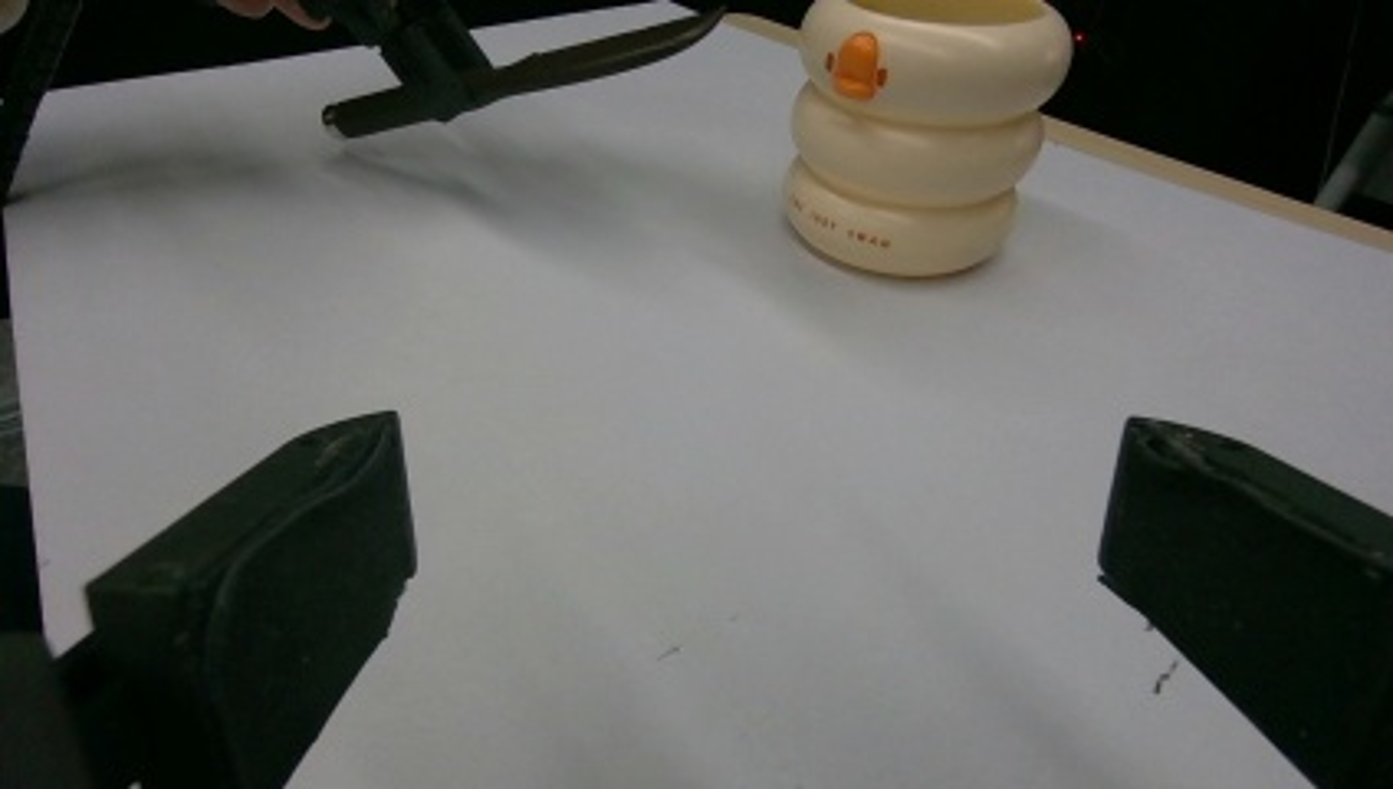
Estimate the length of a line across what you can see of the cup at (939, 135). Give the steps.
Real size ≈ 9.7 cm
Opposite edges: (791, 122), (1040, 145)
Size in the image = √((1040 - 791)² + (145 - 122)²) = 250 px
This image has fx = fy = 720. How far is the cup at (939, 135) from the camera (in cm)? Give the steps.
Distance from the camera = focal length · real size / size in the image = 720 · 9.7 / 250 = 27.9 cm
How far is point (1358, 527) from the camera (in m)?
0.06
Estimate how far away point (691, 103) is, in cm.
46.5
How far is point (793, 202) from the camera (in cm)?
31.3
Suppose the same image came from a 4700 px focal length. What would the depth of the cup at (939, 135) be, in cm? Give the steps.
Distance from the camera = focal length · real size / size in the image = 4700 · 9.7 / 250 = 182.4 cm
